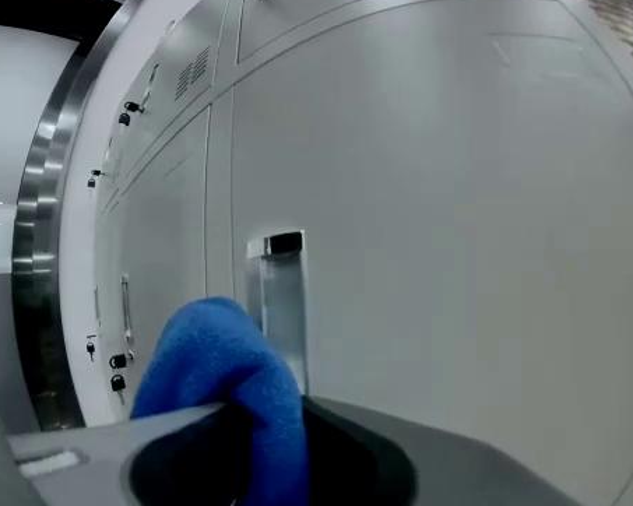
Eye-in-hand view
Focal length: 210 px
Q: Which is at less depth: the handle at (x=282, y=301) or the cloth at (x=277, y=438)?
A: the cloth
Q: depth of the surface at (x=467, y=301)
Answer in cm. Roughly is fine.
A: 8 cm
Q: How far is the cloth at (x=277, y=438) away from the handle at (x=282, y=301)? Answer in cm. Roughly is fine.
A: 7 cm
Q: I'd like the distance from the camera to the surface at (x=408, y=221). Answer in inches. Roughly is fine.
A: 4 in
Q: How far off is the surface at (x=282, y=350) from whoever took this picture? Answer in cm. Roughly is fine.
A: 12 cm
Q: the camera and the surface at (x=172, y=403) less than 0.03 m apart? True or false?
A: false
